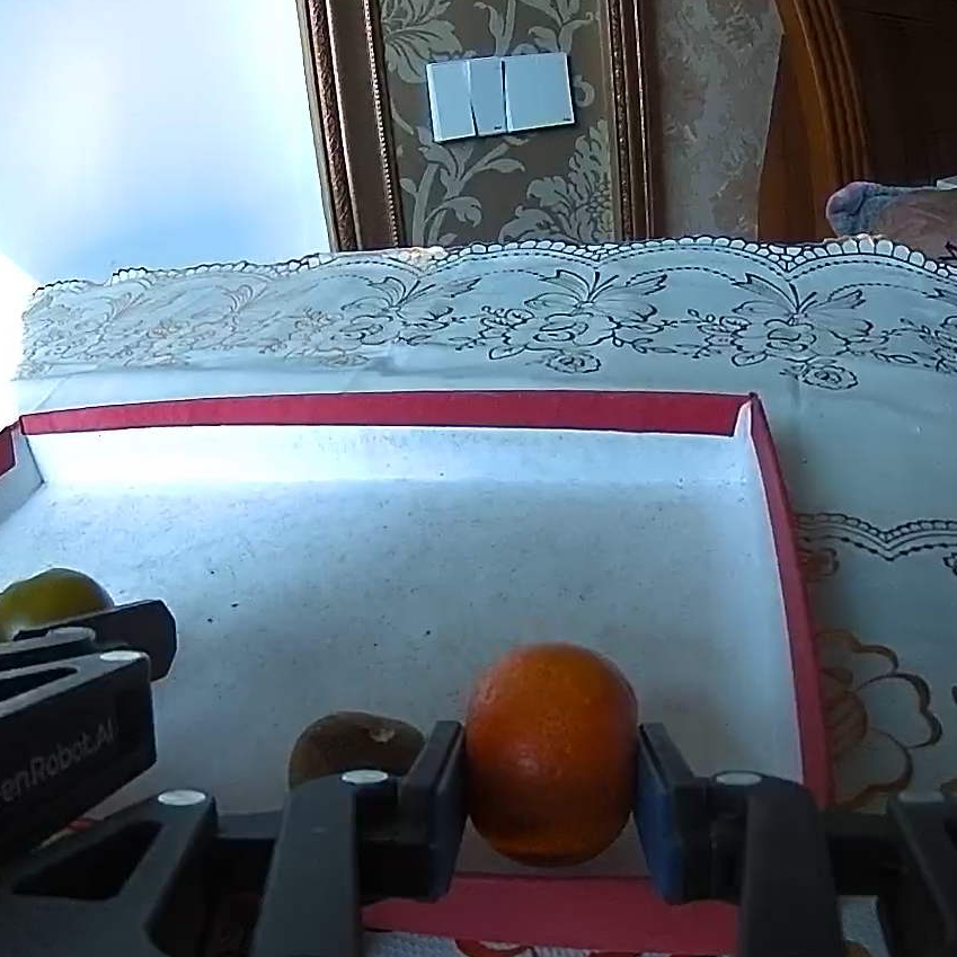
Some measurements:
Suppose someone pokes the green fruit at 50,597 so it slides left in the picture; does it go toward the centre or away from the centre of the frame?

away from the centre

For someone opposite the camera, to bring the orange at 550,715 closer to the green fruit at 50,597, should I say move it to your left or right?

right

